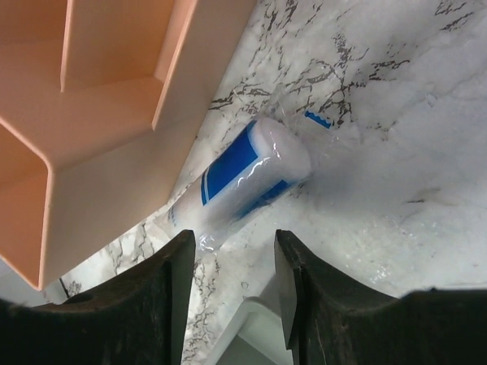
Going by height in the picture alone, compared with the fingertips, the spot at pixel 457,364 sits lower.
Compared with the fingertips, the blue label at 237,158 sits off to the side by 0.2 cm to the right.
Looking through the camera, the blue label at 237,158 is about 13.6 cm away.
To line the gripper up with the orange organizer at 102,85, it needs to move 5.4 cm to the left.
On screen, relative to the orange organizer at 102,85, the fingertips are lower.
